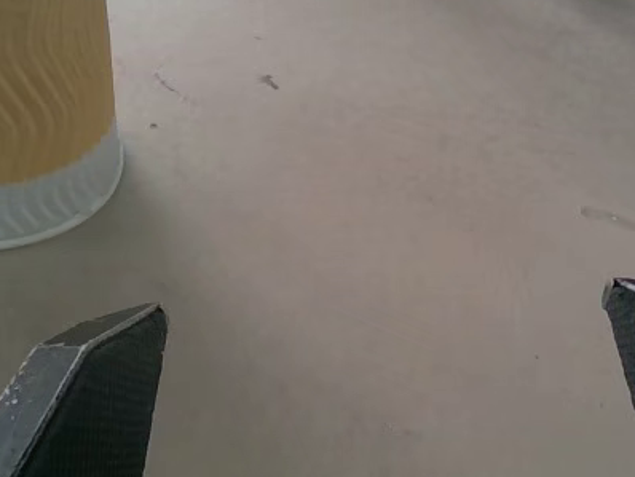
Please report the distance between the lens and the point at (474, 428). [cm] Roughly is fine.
Maybe 15 centimeters.
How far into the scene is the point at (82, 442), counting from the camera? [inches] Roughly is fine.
3 inches.
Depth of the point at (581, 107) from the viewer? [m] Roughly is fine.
Maybe 0.28 meters.
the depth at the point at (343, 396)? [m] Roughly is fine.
0.14 meters or so.
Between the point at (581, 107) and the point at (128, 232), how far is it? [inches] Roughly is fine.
Estimated: 8 inches.
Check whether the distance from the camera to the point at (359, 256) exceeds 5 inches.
Yes
